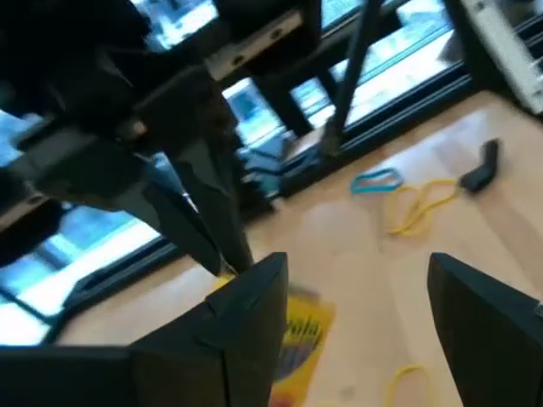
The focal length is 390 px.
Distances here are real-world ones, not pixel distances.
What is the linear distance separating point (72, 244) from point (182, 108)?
12.968ft

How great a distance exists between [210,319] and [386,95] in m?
0.591

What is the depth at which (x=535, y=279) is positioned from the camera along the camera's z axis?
0.796 feet

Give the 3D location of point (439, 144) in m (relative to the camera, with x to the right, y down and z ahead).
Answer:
(0.192, -0.067, 0.427)

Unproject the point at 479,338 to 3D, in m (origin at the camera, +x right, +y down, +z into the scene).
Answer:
(0.041, 0.027, 0.073)

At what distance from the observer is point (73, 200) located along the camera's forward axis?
0.155 meters

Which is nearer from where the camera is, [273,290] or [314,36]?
[273,290]

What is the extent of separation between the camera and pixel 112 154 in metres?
0.148

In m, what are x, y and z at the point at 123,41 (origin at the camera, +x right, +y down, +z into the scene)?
(-0.055, -0.060, 0.153)

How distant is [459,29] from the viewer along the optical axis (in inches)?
16.63

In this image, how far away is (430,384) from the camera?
23.7 cm

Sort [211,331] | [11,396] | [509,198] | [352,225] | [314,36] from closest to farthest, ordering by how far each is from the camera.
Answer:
[11,396]
[211,331]
[314,36]
[509,198]
[352,225]

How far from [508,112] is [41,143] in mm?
424

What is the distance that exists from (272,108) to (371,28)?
546 millimetres

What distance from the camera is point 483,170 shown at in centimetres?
33.3

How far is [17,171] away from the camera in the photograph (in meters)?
0.169

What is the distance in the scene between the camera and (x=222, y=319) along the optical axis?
6.8 centimetres

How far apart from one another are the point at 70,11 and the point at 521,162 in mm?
350

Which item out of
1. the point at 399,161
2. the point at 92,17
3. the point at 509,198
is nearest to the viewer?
the point at 92,17

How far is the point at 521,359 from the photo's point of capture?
0.197 ft

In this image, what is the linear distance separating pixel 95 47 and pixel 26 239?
3.86 inches

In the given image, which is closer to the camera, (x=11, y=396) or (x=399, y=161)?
(x=11, y=396)

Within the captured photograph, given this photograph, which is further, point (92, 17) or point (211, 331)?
point (92, 17)
